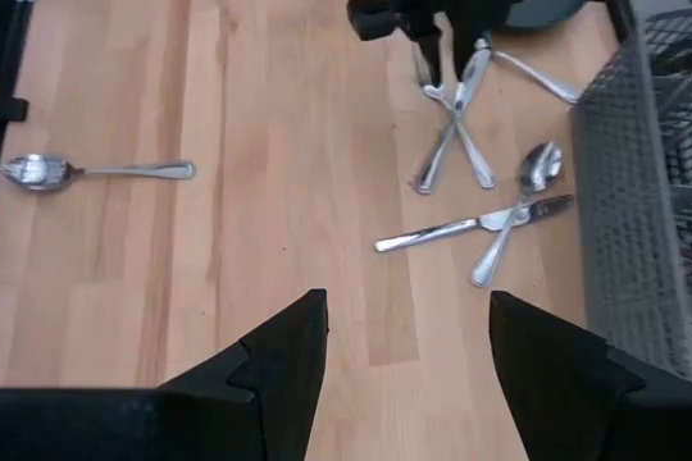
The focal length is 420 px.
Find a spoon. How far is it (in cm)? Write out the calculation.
Position in the image: (40, 172)
Edge pixels: (1, 172), (195, 172)
Apparent size = 195 − 1 = 194 px
Real size ≈ 19.1 cm
Depth = focal length × real size / apparent size = 420 × 19.1 / 194 = 41.4 cm
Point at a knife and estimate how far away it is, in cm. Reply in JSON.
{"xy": [550, 206], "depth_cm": 44.9}
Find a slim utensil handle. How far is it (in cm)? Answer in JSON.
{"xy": [424, 236], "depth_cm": 42.9}
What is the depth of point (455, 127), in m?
0.476
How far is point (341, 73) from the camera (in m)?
0.492
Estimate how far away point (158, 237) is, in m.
0.416
